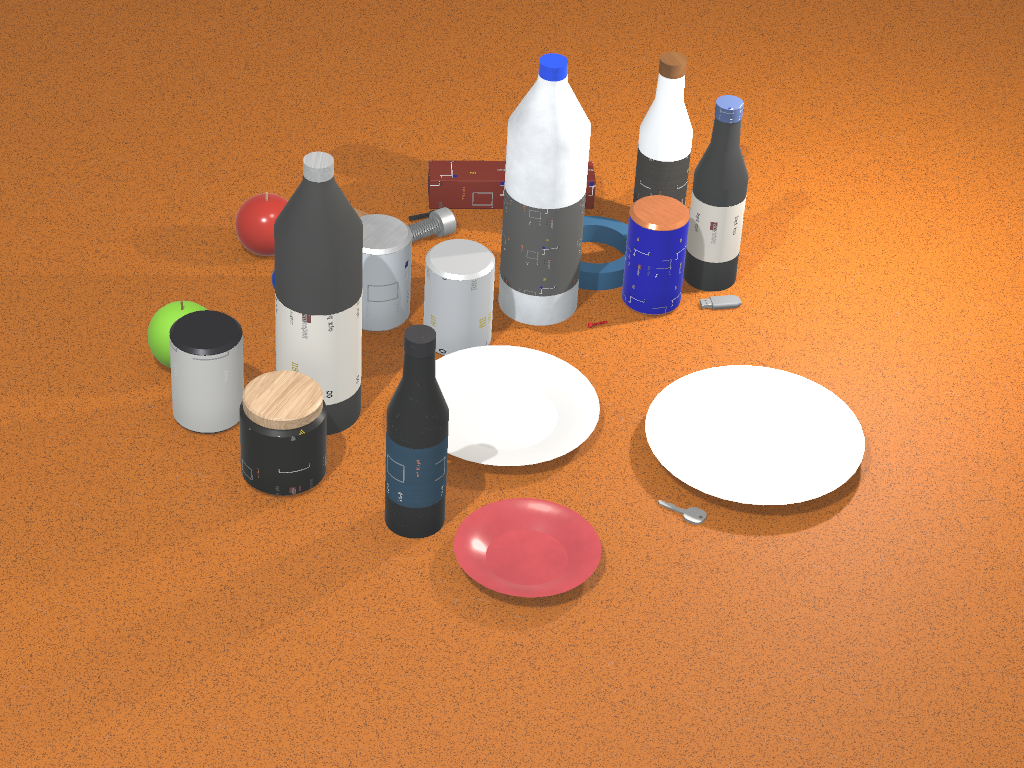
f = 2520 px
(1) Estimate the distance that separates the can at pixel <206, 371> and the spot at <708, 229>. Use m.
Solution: around 0.60 m
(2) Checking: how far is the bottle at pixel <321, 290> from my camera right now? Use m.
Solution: around 2.49 m
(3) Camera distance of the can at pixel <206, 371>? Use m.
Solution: around 2.55 m
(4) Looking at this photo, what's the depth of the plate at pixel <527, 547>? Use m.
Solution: around 2.48 m
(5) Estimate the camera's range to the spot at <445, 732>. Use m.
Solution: around 2.29 m
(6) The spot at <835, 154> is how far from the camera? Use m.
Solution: around 3.07 m
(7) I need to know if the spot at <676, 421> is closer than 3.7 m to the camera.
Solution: yes
